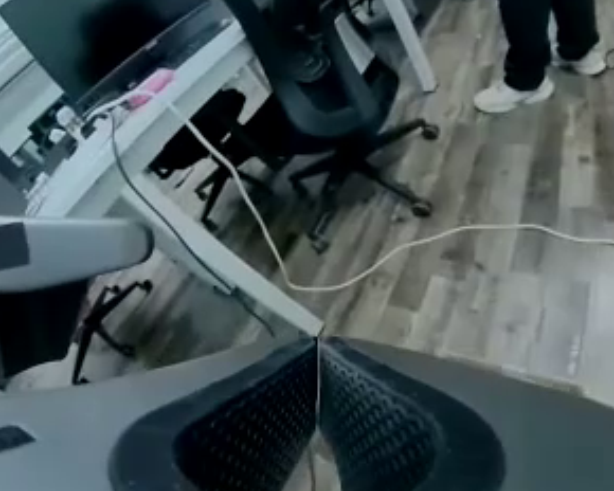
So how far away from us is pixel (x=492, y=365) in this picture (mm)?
661 millimetres

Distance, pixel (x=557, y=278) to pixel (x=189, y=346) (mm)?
1270 millimetres

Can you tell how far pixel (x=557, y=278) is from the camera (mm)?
654 millimetres

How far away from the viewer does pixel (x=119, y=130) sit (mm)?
510 millimetres

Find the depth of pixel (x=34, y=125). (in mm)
2301 millimetres

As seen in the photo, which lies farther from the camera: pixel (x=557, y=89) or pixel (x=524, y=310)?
Pixel (x=557, y=89)

